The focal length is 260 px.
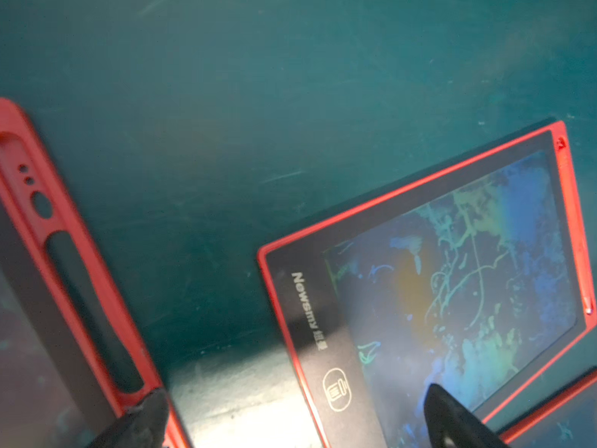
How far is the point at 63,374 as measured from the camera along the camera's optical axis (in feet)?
0.27

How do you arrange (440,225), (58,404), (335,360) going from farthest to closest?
(440,225) > (335,360) > (58,404)

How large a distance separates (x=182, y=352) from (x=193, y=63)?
106 mm

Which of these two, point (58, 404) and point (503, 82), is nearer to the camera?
point (58, 404)

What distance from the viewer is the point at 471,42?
0.498 feet

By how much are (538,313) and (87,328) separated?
0.25 m

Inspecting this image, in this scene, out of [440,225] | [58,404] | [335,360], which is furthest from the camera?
[440,225]

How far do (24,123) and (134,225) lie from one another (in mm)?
43

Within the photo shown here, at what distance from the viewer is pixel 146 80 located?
0.321 feet

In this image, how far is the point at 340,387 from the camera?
4.63 inches

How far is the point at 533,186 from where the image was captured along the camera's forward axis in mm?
166

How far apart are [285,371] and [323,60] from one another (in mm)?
132

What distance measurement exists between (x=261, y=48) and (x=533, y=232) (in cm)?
18.9

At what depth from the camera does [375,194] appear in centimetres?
12.8

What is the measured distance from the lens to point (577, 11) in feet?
0.60

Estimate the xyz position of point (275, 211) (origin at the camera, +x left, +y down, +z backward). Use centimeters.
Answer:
(1.0, -0.4, -11.1)

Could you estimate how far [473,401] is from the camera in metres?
0.14

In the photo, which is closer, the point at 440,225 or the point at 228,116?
the point at 228,116

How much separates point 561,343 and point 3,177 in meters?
0.31

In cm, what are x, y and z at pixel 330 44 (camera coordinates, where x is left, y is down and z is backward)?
(-1.4, -7.6, -12.3)

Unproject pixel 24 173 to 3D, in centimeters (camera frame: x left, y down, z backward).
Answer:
(9.1, -1.6, -8.5)

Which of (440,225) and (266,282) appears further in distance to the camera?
(440,225)

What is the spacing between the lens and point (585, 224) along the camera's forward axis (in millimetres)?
184
